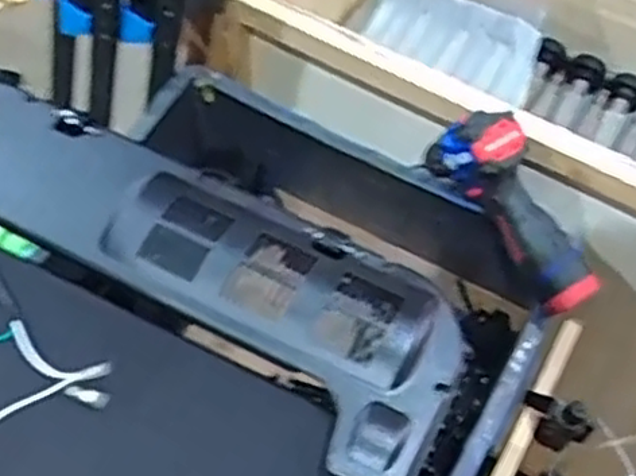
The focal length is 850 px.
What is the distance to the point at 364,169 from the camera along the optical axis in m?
0.92

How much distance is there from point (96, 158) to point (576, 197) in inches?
18.90

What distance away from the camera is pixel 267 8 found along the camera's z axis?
0.89 m

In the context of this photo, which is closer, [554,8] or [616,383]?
[616,383]

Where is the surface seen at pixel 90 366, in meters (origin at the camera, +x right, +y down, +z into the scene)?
(-0.155, 0.087, 0.583)

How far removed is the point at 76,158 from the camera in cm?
66.5

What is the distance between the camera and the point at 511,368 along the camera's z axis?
78.3cm

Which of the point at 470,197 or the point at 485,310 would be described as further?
the point at 485,310

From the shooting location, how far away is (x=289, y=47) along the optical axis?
91.9cm

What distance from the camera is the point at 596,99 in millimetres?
1409

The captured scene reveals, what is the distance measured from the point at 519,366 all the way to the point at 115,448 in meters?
0.39

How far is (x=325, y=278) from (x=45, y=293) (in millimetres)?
203

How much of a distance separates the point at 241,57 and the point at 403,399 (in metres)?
0.53

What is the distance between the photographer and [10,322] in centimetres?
60.3

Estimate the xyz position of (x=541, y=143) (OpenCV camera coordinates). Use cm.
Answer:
(21.5, -9.1, 81.1)

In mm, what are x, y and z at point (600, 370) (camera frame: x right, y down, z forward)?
(353, 165, 1038)

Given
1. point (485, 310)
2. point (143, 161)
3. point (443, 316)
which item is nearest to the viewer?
point (443, 316)

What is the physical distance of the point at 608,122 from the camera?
1.40 meters

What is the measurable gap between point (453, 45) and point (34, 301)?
3.342 ft

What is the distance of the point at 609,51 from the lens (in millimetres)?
1466

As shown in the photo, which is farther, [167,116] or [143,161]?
[167,116]

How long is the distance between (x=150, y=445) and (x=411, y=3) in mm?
1073

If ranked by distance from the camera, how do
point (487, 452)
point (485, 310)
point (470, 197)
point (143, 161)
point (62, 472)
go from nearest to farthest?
point (62, 472) → point (143, 161) → point (487, 452) → point (470, 197) → point (485, 310)
